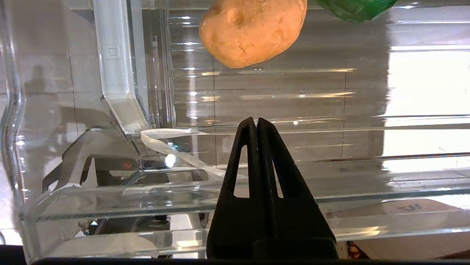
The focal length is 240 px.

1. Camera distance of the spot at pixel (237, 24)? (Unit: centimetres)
17.7
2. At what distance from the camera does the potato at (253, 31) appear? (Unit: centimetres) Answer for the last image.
17.8
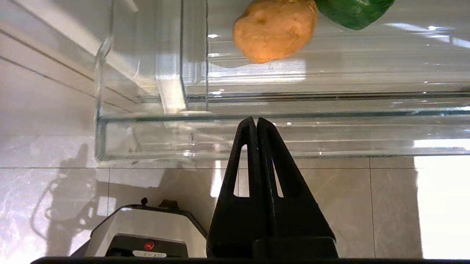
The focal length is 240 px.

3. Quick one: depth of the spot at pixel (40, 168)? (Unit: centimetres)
118.5
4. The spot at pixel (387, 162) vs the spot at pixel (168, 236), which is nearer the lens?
spot at pixel (168, 236)
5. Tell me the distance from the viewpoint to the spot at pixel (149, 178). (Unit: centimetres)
115.4
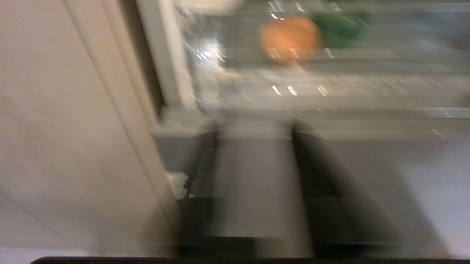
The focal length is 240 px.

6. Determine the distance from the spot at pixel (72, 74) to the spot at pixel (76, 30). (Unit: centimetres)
7.4
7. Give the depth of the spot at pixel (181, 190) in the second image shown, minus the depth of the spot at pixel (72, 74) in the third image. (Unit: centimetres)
76.8
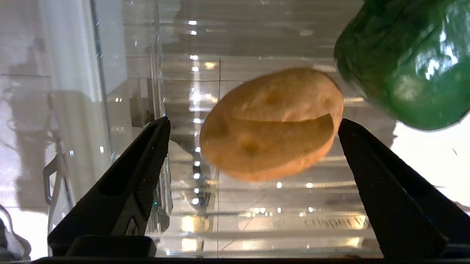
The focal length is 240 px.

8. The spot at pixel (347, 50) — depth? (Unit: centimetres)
14.3
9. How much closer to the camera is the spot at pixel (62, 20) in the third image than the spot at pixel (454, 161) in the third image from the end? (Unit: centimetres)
75.5
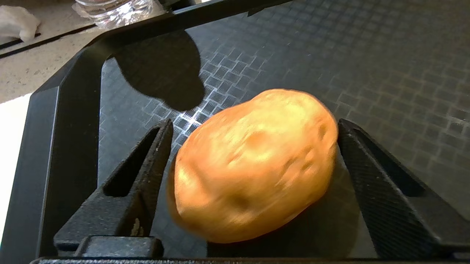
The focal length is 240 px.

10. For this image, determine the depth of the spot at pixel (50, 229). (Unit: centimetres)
13.6
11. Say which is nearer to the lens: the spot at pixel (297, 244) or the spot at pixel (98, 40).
spot at pixel (297, 244)
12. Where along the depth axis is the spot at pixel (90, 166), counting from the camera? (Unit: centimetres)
17.3
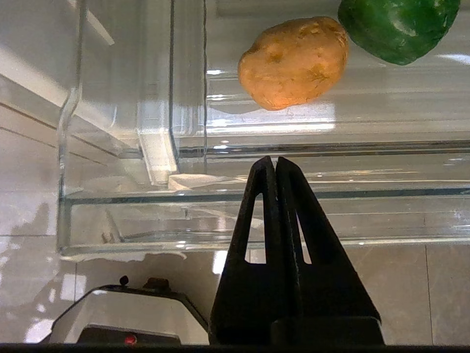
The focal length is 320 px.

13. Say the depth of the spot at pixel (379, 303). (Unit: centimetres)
106.7
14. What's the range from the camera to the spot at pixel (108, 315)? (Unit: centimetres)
88.6
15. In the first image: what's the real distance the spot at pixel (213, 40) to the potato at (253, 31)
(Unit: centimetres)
3.1
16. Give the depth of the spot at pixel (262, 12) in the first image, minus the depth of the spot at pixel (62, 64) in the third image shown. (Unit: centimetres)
-19.1
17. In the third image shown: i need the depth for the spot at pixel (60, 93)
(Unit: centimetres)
39.5
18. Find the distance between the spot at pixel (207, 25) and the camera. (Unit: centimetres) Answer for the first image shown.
18.0
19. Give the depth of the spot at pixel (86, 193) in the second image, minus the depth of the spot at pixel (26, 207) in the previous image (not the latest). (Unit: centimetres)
102.3
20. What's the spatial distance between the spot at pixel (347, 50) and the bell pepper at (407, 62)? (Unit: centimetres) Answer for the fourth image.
4.0
